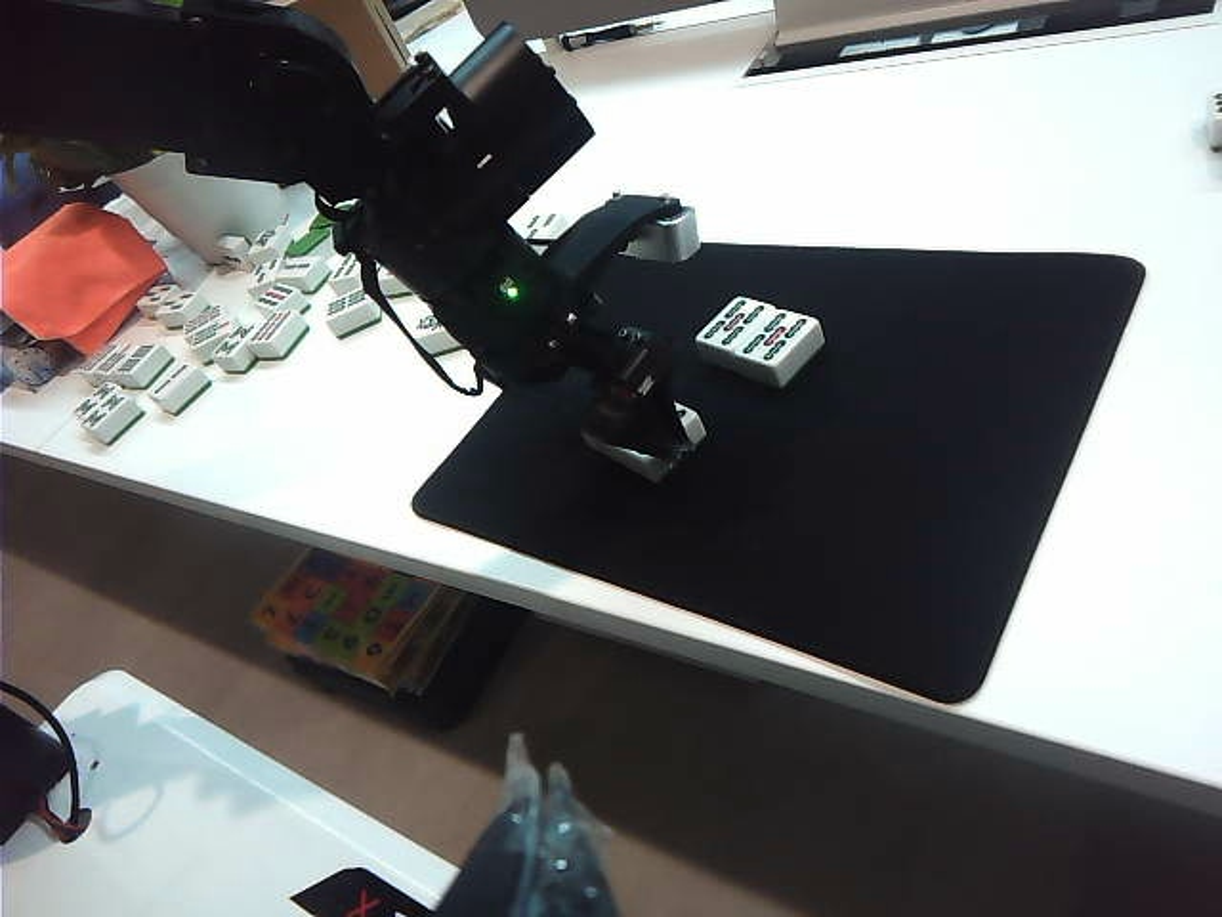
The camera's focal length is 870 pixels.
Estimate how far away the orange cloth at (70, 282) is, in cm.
97.1
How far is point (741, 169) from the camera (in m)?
0.711
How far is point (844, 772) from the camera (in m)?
1.083
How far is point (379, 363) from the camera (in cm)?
71.3
